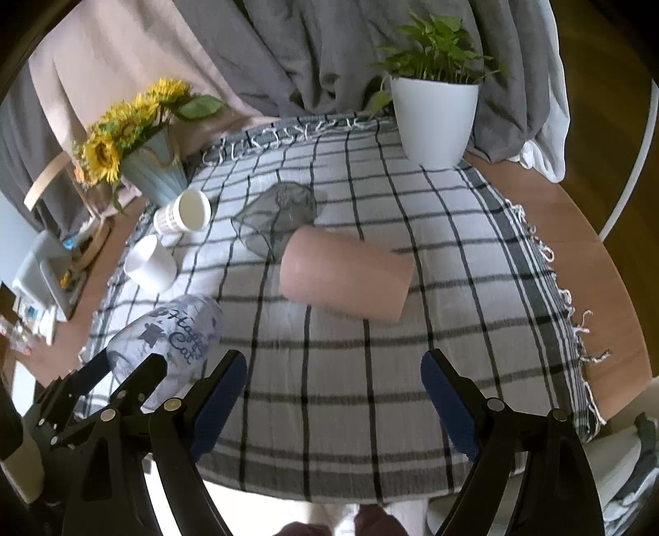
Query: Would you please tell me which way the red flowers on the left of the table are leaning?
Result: The flowers are yellow, not red.
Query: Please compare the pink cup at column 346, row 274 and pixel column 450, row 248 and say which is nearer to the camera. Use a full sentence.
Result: Out of the pink cup at column 346, row 274 and pixel column 450, row 248, closest to the camera is the pink cup at column 346, row 274.
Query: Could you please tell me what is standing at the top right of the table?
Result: It is a leafy green plant in a white pot.
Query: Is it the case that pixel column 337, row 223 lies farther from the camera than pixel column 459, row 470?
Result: Yes
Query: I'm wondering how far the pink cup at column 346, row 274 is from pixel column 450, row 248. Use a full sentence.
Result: Measured point to point, pixel column 450, row 248 and the pink cup at column 346, row 274 are 5.7 in apart.
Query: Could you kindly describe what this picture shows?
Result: Two dark gripper arms reach toward a table with a checked, fringed cloth, on which several cups and other drinking vessels lie among a vase of yellow flowers and a potted green plant.
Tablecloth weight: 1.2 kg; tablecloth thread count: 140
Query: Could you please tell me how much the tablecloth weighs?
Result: 1.2 kg
